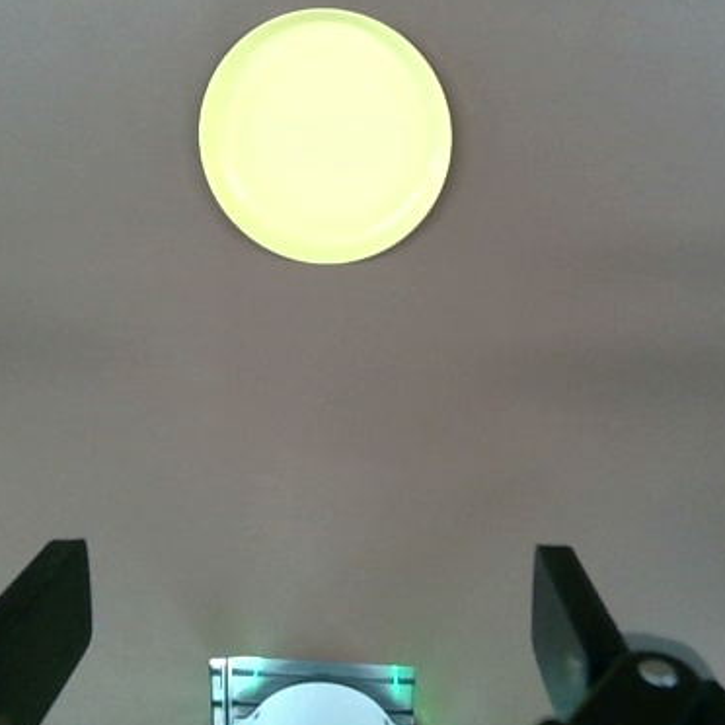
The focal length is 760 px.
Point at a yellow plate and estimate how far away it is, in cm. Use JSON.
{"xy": [322, 112], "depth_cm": 56.1}
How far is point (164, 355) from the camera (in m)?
0.62
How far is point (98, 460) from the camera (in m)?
0.65
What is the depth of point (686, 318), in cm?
60.4
